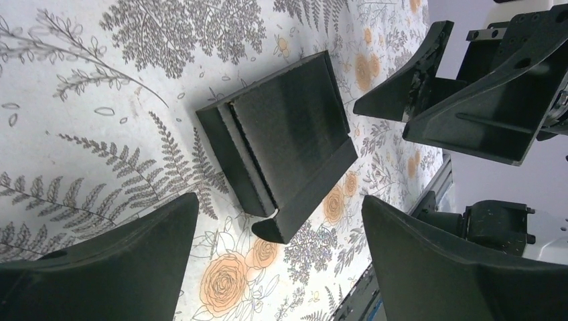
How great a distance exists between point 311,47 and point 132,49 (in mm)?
172

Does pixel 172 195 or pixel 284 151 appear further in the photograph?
pixel 284 151

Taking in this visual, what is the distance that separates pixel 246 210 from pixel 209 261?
1.60 inches

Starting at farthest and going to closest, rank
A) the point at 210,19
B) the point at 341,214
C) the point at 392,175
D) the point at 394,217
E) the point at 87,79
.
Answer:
the point at 392,175 → the point at 341,214 → the point at 210,19 → the point at 87,79 → the point at 394,217

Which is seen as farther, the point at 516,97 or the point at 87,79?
the point at 516,97

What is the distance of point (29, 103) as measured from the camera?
119mm

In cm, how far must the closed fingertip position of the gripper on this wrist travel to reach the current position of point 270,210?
4.4

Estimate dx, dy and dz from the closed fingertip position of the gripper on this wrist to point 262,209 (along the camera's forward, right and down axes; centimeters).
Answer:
(3.8, -1.2, 1.1)

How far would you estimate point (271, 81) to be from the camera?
0.633 feet

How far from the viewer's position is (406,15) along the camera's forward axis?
1.622ft

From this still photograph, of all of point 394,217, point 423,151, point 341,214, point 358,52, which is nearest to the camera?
point 394,217

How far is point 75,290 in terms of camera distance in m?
0.062

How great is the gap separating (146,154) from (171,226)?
0.060 metres

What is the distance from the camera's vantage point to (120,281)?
7.8 cm

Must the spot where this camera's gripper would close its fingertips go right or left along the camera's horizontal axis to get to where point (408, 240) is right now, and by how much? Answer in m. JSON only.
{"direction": "right", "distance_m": 0.043}

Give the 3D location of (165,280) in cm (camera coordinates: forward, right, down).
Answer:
(10.9, -4.5, 4.4)

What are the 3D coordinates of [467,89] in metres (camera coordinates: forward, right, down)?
(0.187, 0.120, -0.049)

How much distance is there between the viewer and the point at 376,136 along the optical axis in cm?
38.8

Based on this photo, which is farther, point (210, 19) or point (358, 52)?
point (358, 52)

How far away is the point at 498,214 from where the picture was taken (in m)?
0.419

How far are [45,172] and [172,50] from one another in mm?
92

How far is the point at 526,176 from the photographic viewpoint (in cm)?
64.6

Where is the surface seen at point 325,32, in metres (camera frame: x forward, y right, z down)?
(0.296, 0.042, -0.136)

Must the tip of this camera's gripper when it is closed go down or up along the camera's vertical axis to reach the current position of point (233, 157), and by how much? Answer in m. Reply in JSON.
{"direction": "up", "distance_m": 0.022}

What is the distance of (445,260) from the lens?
7.4 cm

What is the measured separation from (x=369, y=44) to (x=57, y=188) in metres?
0.369
